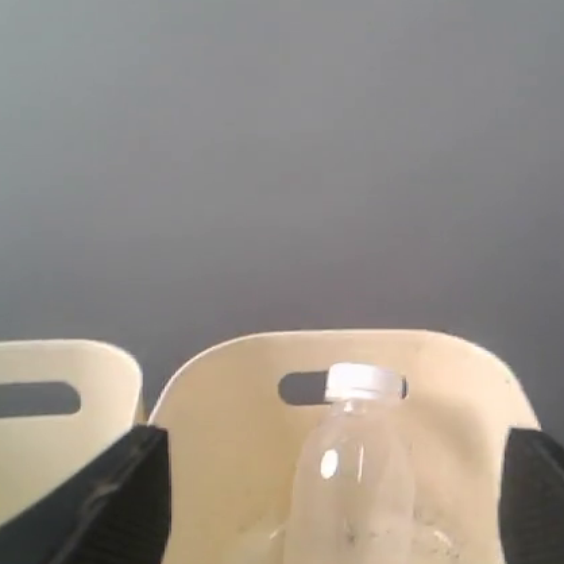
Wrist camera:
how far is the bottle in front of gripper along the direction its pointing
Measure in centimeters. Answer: ~18.7 centimetres
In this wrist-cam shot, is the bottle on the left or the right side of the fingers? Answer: right
